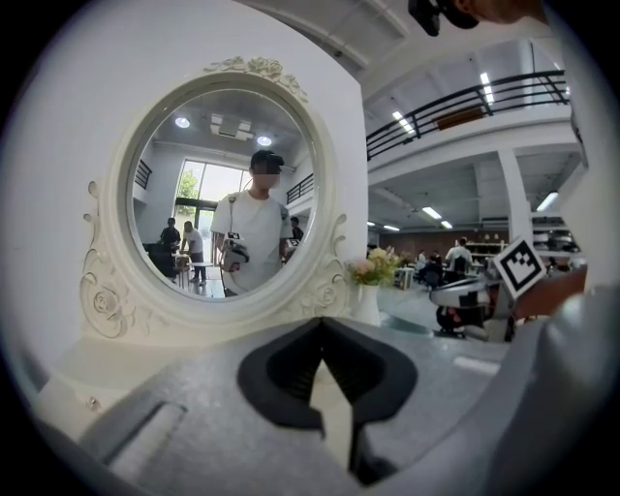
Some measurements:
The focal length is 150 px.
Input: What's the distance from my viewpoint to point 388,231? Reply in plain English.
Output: The estimated depth of point 388,231 from the camera is 5.19 meters.
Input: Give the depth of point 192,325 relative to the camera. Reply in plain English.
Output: Point 192,325 is at a depth of 0.23 meters.
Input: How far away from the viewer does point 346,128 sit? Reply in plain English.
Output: Point 346,128 appears at a camera distance of 0.49 meters.
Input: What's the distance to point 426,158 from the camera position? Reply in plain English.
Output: In camera coordinates, point 426,158 has a depth of 1.74 meters.
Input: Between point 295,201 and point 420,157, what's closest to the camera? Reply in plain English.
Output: Of point 295,201 and point 420,157, the shallower in depth is point 295,201.
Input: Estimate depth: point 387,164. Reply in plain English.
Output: Looking through the camera, point 387,164 is about 2.39 meters away.
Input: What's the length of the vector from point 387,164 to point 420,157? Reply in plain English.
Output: The distance from point 387,164 to point 420,157 is 0.67 meters.
